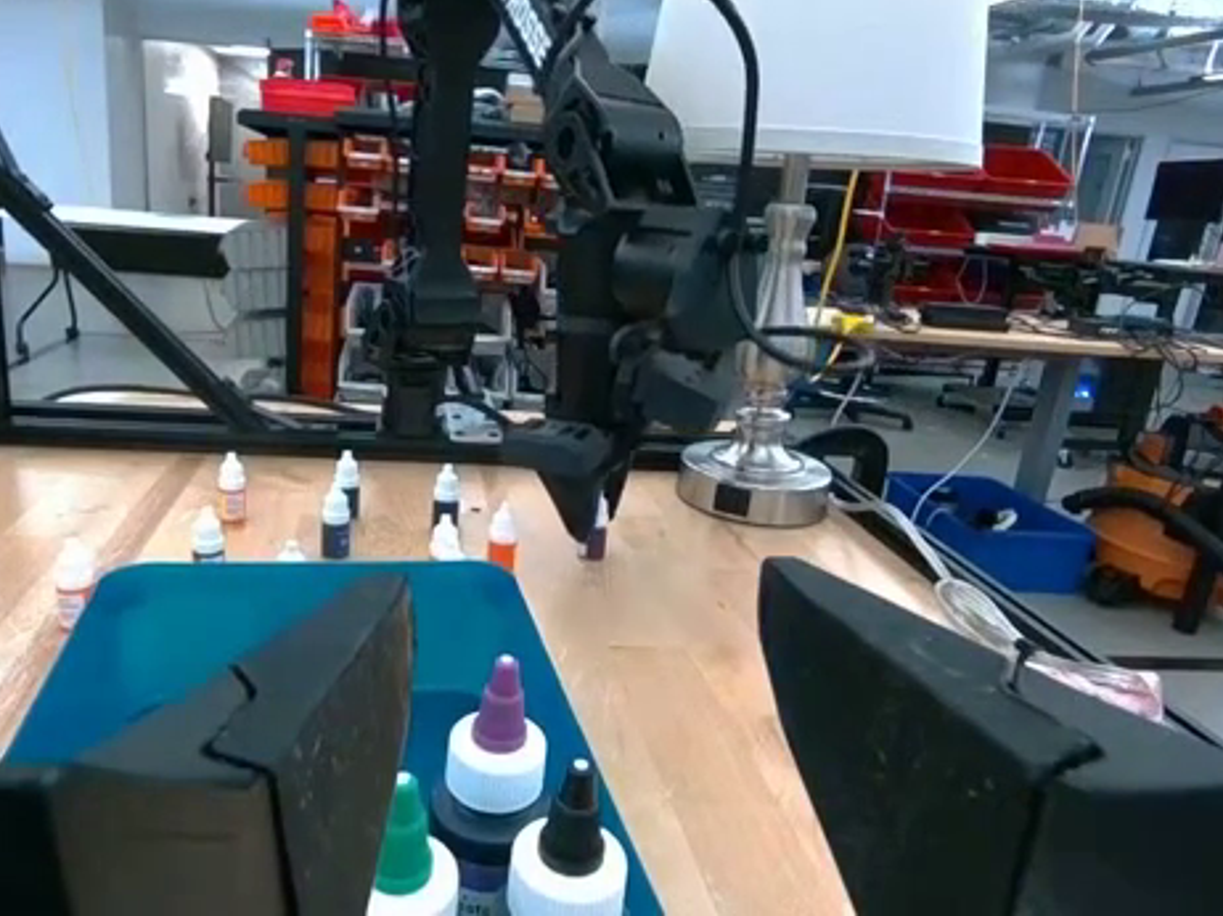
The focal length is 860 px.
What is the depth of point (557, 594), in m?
0.546
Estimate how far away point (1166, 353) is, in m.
2.391
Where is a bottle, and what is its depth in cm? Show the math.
Pixel: (488, 795)
Edge pixels: (438, 786), (541, 786)
Size in pixels = 541 - 438 = 103 px
Actual size ≈ 3.0 cm
Depth = focal length · actual size / size in pixels = 860 · 3.0 / 103 = 25.0 cm
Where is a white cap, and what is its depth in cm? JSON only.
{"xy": [228, 480], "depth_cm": 60.5}
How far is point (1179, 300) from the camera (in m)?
3.103
